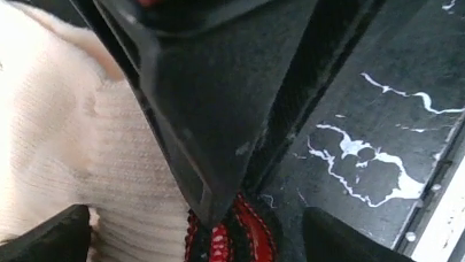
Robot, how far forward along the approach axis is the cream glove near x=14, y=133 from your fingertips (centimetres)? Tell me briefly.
Approx. 5.7 centimetres.
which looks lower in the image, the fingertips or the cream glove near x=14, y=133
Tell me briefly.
The fingertips are lower in the image.
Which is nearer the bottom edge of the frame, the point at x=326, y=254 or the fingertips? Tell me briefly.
The point at x=326, y=254 is closer to the bottom edge than the fingertips.
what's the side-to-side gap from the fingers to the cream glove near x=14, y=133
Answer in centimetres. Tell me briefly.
About 8.3 centimetres left.
